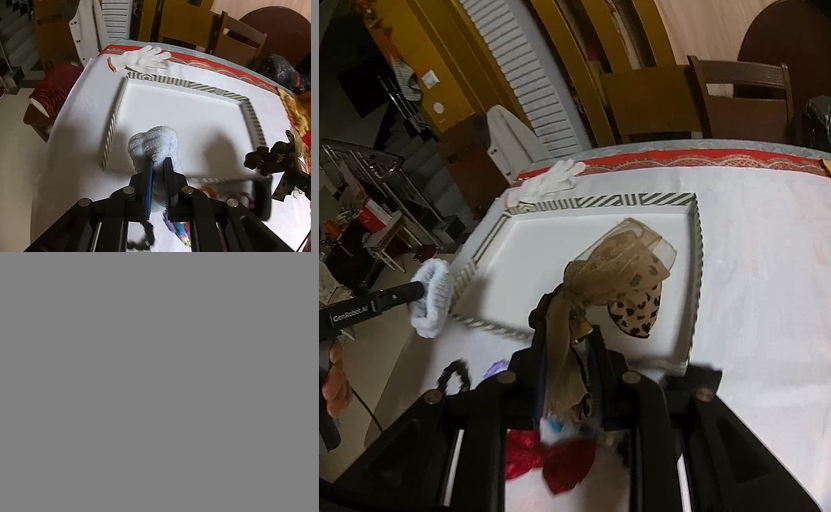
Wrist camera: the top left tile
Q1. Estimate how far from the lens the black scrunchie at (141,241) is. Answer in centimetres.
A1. 17.5 centimetres

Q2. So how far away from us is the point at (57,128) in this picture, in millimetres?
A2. 257 millimetres

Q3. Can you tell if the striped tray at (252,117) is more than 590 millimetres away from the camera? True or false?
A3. false

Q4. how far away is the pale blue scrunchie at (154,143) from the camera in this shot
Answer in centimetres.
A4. 12.4 centimetres

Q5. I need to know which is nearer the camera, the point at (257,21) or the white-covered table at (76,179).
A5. the white-covered table at (76,179)

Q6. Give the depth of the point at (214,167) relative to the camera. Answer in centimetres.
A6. 26.1 centimetres

